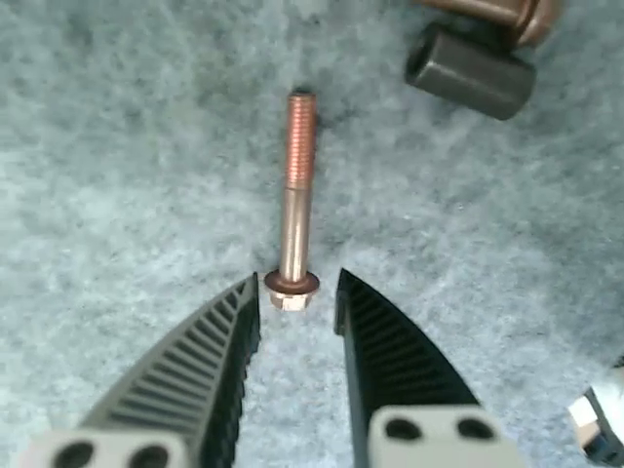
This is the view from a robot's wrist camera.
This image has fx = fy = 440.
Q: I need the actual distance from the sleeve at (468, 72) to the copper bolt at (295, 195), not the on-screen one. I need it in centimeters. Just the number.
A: 6.5
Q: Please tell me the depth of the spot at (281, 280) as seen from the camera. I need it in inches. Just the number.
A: 6.5
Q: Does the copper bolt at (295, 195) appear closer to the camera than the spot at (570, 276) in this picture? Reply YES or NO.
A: YES
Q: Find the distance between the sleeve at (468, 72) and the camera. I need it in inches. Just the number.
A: 5.1
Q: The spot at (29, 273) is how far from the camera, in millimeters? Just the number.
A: 160
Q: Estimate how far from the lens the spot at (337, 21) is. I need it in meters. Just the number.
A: 0.131
